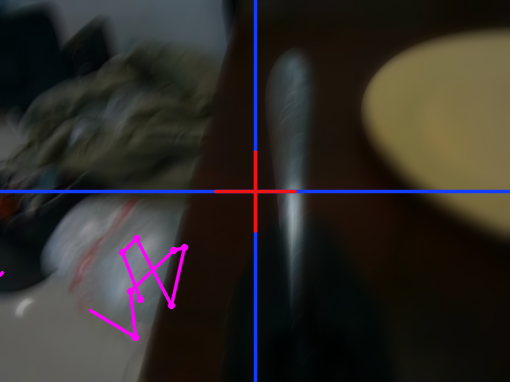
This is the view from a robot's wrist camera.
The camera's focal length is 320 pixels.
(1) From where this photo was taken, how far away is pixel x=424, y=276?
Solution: approximately 0.140 meters
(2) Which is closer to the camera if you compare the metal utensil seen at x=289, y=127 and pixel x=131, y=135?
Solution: the metal utensil seen at x=289, y=127
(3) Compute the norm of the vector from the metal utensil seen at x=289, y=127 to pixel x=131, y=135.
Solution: approximately 0.645 meters
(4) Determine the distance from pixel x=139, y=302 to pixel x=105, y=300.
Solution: approximately 0.072 meters
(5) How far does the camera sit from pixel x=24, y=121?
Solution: approximately 0.811 meters
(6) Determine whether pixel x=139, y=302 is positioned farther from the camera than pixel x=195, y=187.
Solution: yes
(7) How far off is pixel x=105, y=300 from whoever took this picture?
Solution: approximately 0.618 meters
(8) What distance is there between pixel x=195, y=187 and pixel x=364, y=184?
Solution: approximately 0.091 meters
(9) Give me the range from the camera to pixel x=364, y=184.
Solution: approximately 0.178 meters
